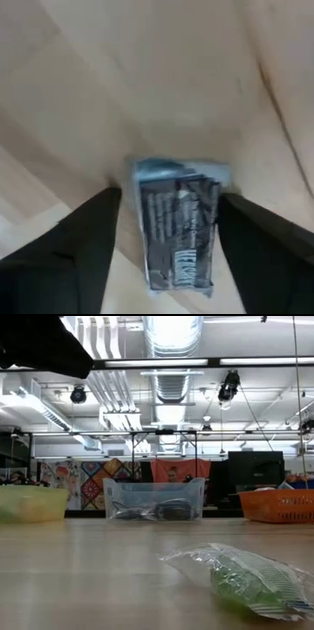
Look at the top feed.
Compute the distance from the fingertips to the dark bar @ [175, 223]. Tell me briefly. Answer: 0.8cm from the fingertips.
